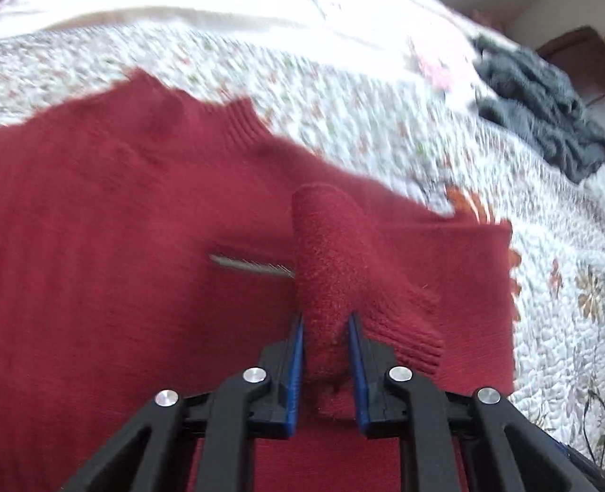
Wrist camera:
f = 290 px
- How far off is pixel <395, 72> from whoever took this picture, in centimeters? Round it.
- Relative to the camera, pixel <395, 72> sits at a depth of 35 centimeters.
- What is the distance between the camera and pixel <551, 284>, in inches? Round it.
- The camera is separated from pixel <551, 284> by 12 inches.
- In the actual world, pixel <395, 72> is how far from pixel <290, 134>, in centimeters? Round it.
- The segment joining pixel <395, 72> and pixel <290, 134> has a length of 23 centimeters.
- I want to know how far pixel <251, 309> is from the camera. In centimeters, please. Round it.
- From the viewpoint of this photo, pixel <251, 309> is 17 centimeters away.
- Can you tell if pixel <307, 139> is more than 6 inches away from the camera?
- yes
